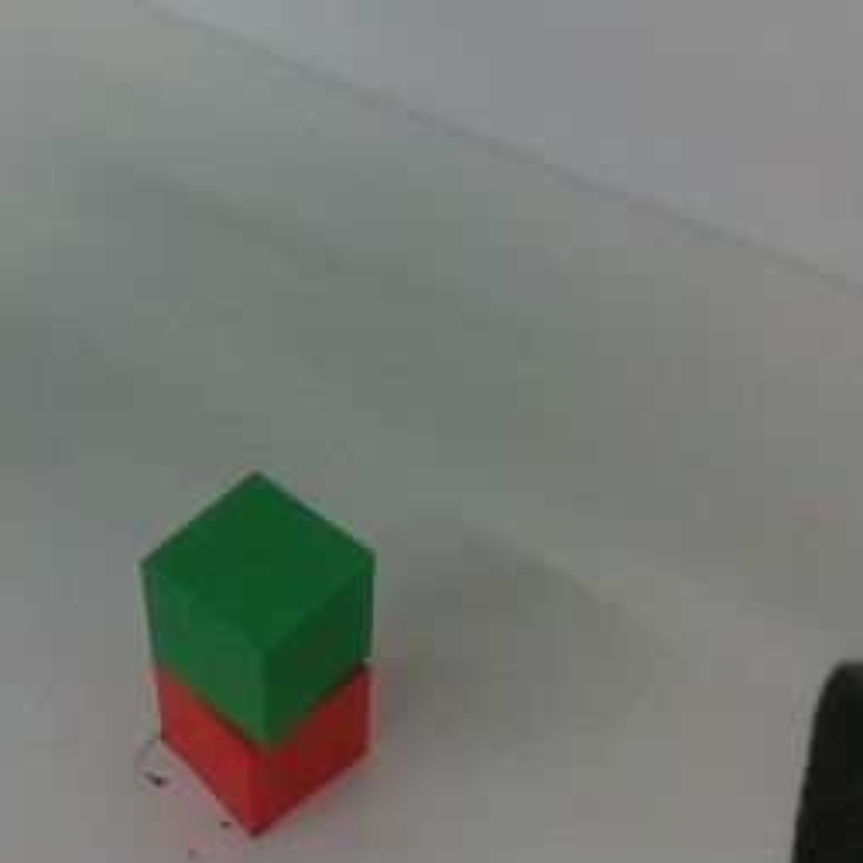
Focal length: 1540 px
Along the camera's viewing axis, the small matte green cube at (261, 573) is 45 cm out.
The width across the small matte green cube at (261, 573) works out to 7 cm.
